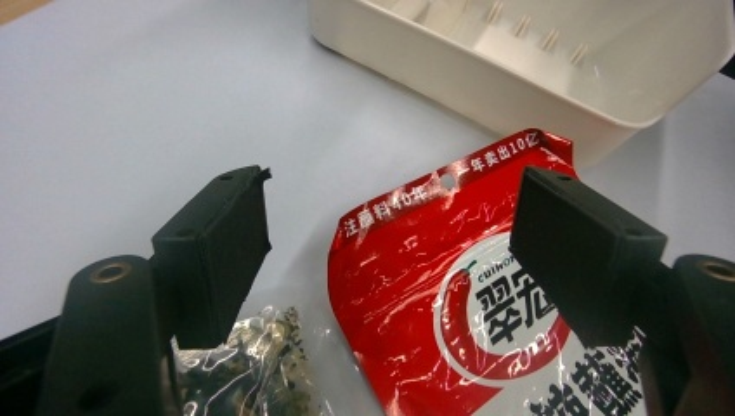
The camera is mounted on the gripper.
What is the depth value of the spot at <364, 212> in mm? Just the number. 167
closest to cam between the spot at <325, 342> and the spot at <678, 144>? spot at <325, 342>
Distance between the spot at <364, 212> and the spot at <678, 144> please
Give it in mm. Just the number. 273
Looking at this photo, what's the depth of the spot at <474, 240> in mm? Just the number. 184
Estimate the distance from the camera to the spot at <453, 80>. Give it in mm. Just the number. 226
